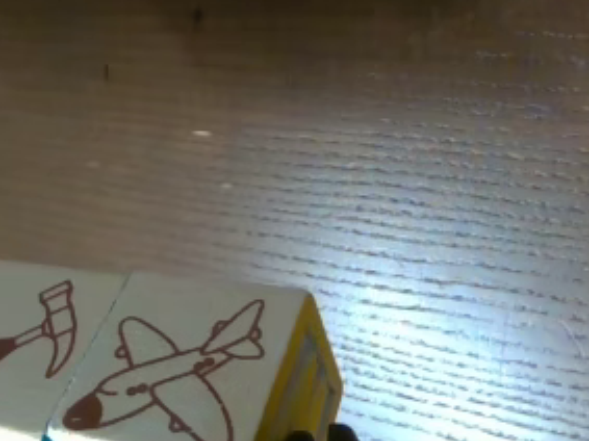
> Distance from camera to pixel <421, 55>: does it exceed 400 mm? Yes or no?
no
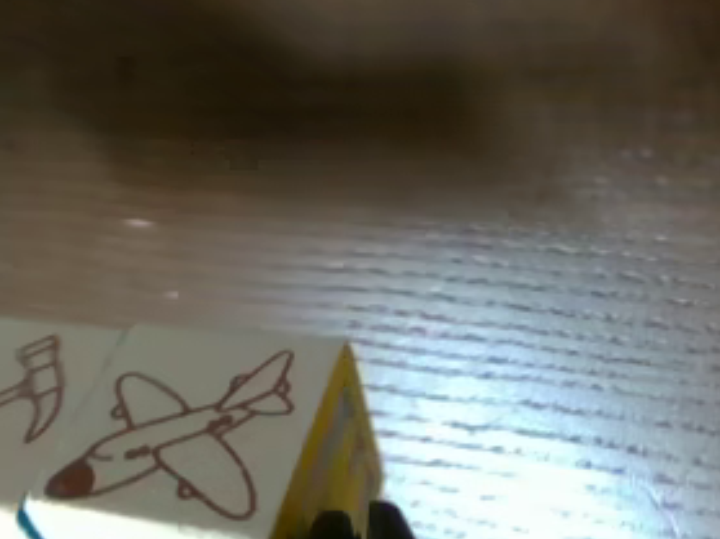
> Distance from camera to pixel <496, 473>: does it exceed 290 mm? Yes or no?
no
